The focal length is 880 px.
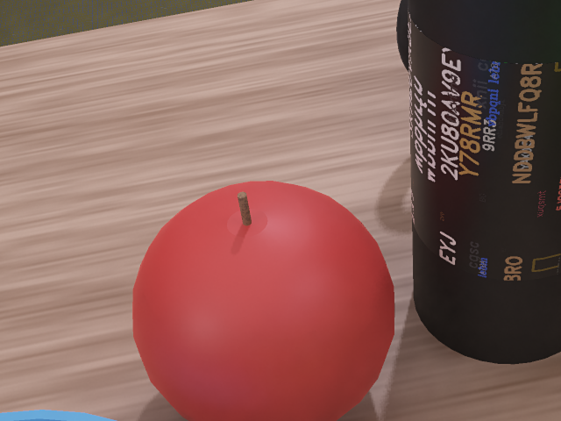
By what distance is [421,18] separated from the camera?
0.724 ft

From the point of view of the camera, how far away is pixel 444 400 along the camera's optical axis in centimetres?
27.7

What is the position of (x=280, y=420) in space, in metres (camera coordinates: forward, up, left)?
(0.238, -0.057, 0.000)

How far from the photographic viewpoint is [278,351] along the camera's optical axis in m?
0.228

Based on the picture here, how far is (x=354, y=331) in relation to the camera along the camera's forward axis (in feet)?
0.772

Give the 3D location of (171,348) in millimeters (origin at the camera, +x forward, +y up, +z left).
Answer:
(236, -37, 29)

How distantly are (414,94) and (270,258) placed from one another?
6.0 cm

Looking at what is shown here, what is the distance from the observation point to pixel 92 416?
245 millimetres

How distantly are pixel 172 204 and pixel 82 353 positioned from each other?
7.8 cm

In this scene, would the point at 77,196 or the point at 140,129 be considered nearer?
the point at 77,196

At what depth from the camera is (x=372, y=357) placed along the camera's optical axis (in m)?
0.244

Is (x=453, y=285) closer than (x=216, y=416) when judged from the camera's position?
No

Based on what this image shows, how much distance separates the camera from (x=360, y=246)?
24.6cm

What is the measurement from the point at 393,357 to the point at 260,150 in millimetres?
124

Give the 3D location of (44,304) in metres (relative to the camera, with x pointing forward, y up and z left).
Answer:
(0.328, -0.035, 0.088)

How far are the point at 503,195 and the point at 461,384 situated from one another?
0.074m

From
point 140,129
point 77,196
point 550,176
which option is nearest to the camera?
point 550,176

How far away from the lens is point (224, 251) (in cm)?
23.6

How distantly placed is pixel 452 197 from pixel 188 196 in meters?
0.145

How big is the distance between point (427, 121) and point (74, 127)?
8.56 inches

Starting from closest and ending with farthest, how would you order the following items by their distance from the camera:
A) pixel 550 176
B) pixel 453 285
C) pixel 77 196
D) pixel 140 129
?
1. pixel 550 176
2. pixel 453 285
3. pixel 77 196
4. pixel 140 129

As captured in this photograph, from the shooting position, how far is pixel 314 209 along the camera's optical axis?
0.248m
